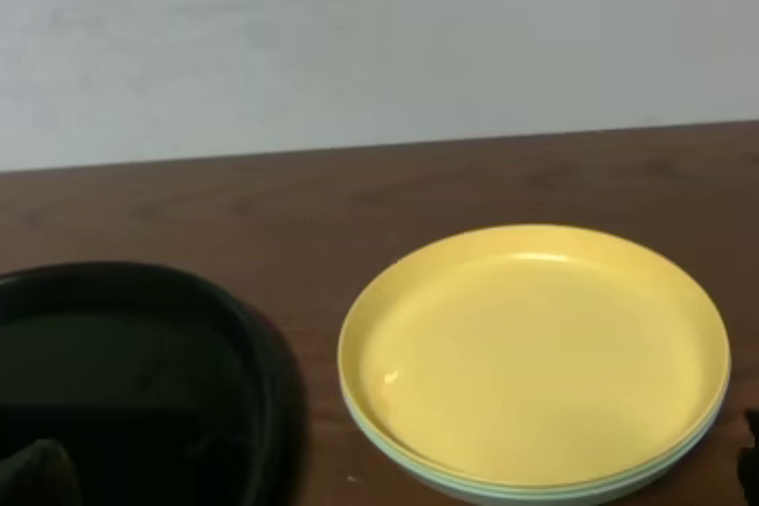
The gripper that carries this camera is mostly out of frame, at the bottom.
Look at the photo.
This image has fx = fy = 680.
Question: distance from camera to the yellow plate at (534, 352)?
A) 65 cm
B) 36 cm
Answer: B) 36 cm

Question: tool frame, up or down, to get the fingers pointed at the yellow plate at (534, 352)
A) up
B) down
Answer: B) down

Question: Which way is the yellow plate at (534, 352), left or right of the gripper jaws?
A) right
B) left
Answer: A) right

